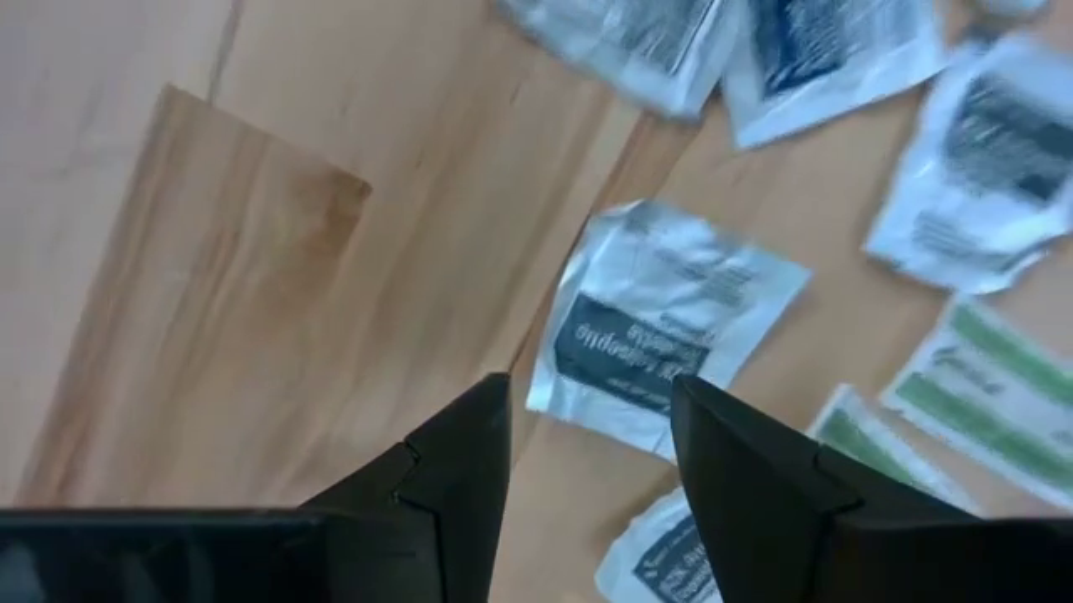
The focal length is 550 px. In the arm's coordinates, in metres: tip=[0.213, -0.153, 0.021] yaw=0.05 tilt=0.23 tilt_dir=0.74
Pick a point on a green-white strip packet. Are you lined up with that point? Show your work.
Green-white strip packet: pixel (847, 427)
Going straight down, the gripper lands at: (572, 376)
Error right in the image ≈ 0.070 m
Error up in the image ≈ -0.017 m
Image right, in the arm's axes = (cos(yaw), sin(yaw)) = (cos(0.05), sin(0.05)) = (0.999, 0.050)
Image up, in the arm's axes = (-sin(yaw), cos(yaw)) = (-0.050, 0.999)
Move = error right × image right + error up × image up = 0.070 × (0.999, 0.050) + (-0.017) × (-0.050, 0.999) = (0.071, -0.013) m
Target = tip + move = (0.213, -0.153) + (0.071, -0.013) = (0.284, -0.166) m
Length of the move = √(0.071² + (-0.013)²) = 0.072 m
Lined up (within 0.02 m)? 0.072 ≥ 0.02, so no
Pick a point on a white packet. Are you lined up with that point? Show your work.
White packet: pixel (676, 293)
Going straight down, the gripper lands at: (572, 376)
Error right in the image ≈ 0.023 m
Error up in the image ≈ 0.019 m
Image right, in the arm's axes = (cos(yaw), sin(yaw)) = (cos(0.05), sin(0.05)) = (0.999, 0.050)
Image up, in the arm's axes = (-sin(yaw), cos(yaw)) = (-0.050, 0.999)
Move = error right × image right + error up × image up = 0.023 × (0.999, 0.050) + 0.019 × (-0.050, 0.999) = (0.022, 0.020) m
Target = tip + move = (0.213, -0.153) + (0.022, 0.020) = (0.235, -0.133) m
Length of the move = √(0.022² + 0.020²) = 0.030 m
Lined up (within 0.02 m)? 0.030 ≥ 0.02, so no
